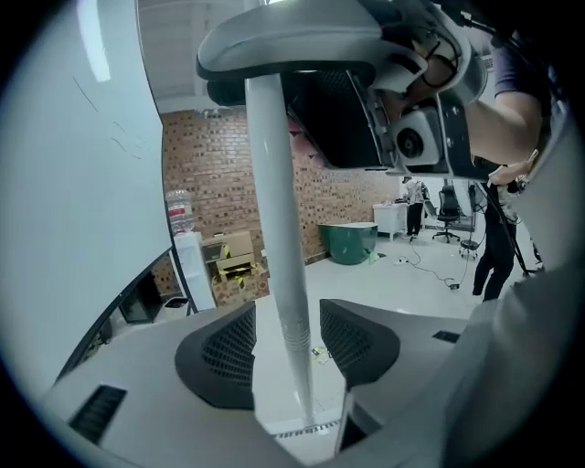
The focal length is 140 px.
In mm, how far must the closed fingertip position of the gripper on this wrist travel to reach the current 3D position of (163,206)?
1024

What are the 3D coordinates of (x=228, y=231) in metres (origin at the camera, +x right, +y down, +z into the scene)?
(-0.766, 0.033, 1.653)

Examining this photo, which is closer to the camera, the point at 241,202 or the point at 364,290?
the point at 364,290

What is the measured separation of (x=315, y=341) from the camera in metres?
0.841

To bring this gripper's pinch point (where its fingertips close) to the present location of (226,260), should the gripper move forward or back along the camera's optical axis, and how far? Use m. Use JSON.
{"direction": "forward", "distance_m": 1.183}

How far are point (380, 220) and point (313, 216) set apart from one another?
6.194 ft

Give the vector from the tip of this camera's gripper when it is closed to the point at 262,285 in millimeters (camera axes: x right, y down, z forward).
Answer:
(-312, 586, 1361)

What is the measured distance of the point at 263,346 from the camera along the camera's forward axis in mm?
831

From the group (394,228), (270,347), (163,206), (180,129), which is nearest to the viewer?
(163,206)

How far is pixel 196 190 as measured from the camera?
4.685 feet

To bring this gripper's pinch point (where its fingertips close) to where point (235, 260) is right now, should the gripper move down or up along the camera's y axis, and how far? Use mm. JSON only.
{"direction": "down", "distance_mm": 272}

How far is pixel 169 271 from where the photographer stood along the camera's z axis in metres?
1.342

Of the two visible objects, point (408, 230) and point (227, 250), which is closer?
point (227, 250)

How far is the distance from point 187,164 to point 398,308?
2.703 m

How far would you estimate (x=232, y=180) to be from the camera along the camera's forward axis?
5.287ft

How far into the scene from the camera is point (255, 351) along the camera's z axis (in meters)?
0.792

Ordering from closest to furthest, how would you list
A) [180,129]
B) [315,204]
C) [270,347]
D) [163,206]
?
1. [163,206]
2. [270,347]
3. [180,129]
4. [315,204]

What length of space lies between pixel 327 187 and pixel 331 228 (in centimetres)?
84.5

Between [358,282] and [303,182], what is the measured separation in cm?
161.6

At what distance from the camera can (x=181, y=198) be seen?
1132 mm

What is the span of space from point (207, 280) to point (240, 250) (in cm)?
46.7

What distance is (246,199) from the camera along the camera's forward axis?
1.715 metres

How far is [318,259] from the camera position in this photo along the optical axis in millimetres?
2322

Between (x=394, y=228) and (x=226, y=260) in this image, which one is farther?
(x=394, y=228)

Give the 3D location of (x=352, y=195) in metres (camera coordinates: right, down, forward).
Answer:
(1.269, -0.690, 2.610)

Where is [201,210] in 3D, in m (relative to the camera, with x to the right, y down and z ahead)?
(-1.057, -0.221, 1.482)

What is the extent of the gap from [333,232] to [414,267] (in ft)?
4.296
